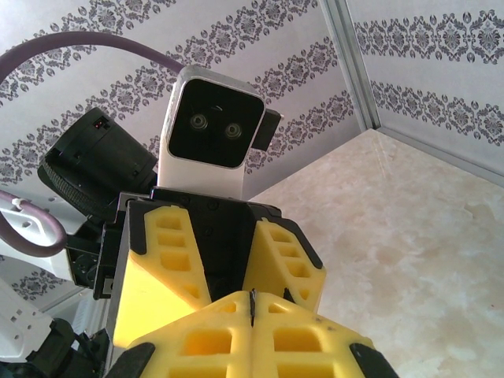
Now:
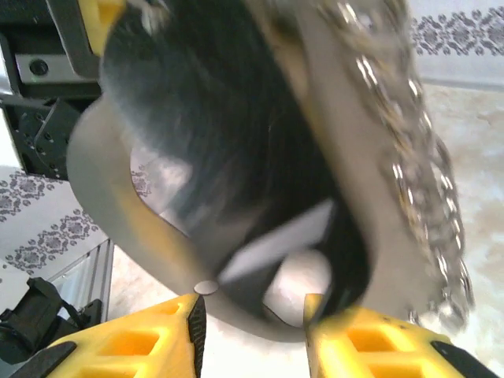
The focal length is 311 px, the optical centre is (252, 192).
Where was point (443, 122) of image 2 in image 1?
[433, 205]
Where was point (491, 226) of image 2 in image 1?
[449, 336]
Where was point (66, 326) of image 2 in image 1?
[77, 357]
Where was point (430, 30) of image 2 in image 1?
[434, 104]
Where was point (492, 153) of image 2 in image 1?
[468, 254]
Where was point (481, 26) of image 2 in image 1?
[478, 116]
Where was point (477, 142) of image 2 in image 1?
[458, 238]
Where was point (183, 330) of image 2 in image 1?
on the gripper
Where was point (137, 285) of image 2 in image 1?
hidden
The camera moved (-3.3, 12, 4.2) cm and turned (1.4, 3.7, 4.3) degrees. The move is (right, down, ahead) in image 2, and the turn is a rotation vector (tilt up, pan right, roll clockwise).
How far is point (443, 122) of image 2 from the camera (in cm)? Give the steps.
Same point in image 1: (433, 205)
Lens distortion: small
Without the rotation = (433, 205) rotated by (-1.4, -3.7, -4.3) degrees = (408, 200)
Disparity in y = 200 - 122 = 78 px
Pixels from centre = 200 - 192 = 8 px
Depth = (focal length * move down - pixels from centre * move ahead) / disparity = (311 * 12 - 8 * 4.2) / 78 = (3732 - 33.6) / 78 = 3698.4 / 78 = 47.4 cm
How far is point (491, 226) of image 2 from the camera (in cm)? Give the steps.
Same point in image 1: (449, 336)
Lens distortion: small
Without the rotation = (449, 336) rotated by (-1.4, -3.7, -4.3) degrees = (434, 325)
Disparity in y = 325 - 226 = 99 px
Pixels from centre = 325 - 192 = 133 px
Depth = (focal length * move down - pixels from centre * move ahead) / disparity = (311 * 12 - 133 * 4.2) / 99 = (3732 - 558.6) / 99 = 3173.4 / 99 = 32.1 cm
